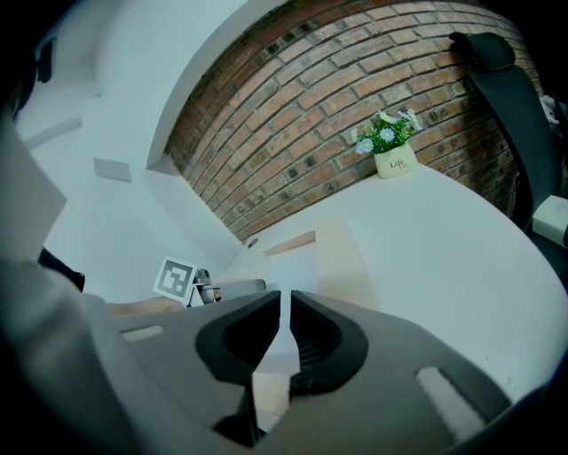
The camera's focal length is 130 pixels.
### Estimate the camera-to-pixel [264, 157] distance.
around 18.6in

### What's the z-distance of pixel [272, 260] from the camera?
around 15.3in

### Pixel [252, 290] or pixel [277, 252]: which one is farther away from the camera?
pixel [277, 252]

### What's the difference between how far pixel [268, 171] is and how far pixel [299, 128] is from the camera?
around 4.5in

